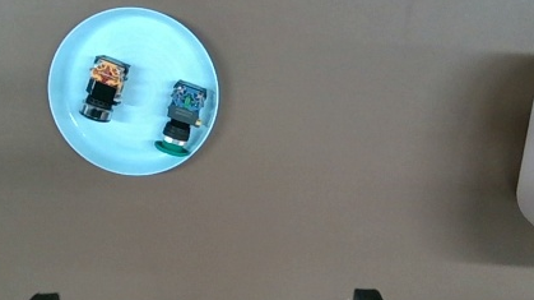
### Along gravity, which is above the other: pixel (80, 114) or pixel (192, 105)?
pixel (192, 105)

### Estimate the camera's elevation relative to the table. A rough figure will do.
roughly 22 in

